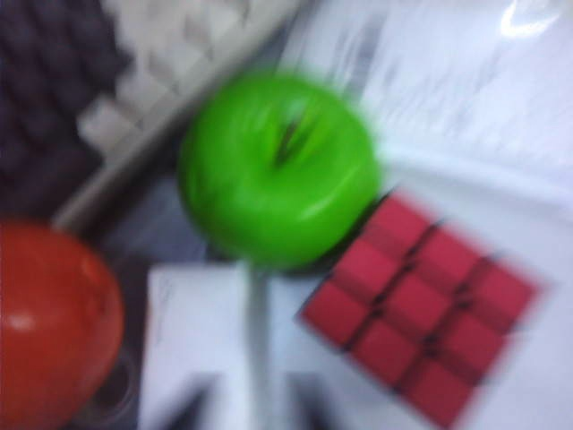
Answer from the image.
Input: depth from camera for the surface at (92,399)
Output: Somewhere near 17.6 centimeters.
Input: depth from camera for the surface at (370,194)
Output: Somewhere near 15.0 centimeters.
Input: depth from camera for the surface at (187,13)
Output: Somewhere near 19.9 centimeters.
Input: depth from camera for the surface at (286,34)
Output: Somewhere near 22.7 centimeters.
